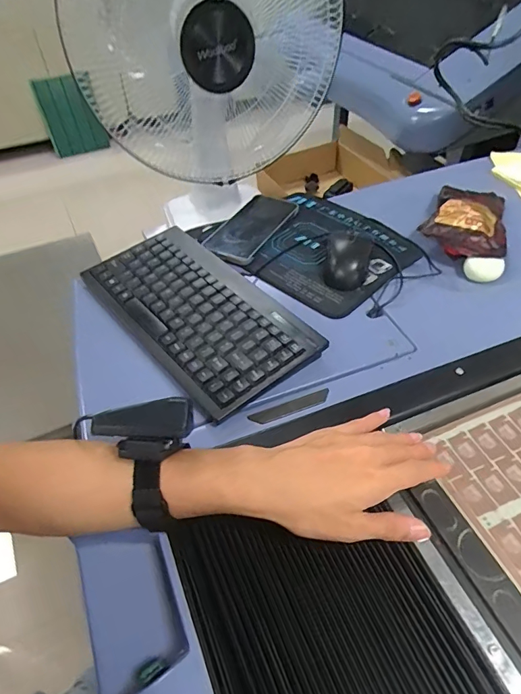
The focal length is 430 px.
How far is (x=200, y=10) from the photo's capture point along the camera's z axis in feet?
2.431

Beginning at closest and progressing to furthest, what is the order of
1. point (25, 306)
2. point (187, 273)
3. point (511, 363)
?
point (511, 363) < point (187, 273) < point (25, 306)

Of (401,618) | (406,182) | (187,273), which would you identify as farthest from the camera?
(406,182)

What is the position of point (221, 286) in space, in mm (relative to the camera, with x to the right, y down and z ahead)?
(-45, -68, 513)

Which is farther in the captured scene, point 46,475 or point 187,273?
point 187,273

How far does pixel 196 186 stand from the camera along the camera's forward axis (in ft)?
3.316

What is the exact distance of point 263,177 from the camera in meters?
1.259

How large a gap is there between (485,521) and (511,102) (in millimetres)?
1460

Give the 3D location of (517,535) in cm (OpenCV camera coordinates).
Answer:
(20.7, 15.2, 33.3)

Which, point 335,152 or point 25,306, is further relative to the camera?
point 335,152

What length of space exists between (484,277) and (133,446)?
51.6cm

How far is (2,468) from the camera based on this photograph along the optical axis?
313 mm

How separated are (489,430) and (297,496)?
0.216 metres

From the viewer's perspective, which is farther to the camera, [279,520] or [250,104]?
[250,104]

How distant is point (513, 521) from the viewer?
1.119ft

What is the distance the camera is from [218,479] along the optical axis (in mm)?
307

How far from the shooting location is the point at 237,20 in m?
0.756

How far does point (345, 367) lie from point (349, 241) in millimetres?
188

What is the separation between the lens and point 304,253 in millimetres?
603

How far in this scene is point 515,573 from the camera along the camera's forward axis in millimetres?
313

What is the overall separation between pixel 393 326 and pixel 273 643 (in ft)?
1.149

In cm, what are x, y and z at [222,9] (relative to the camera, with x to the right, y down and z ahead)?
(-5.9, -52.6, 74.1)
